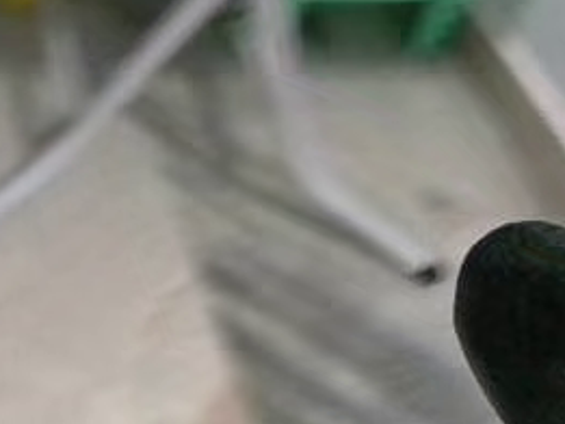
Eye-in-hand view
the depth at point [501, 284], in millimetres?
about 98 millimetres
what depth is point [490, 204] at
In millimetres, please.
about 1180 millimetres
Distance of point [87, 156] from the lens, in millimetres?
about 1002 millimetres
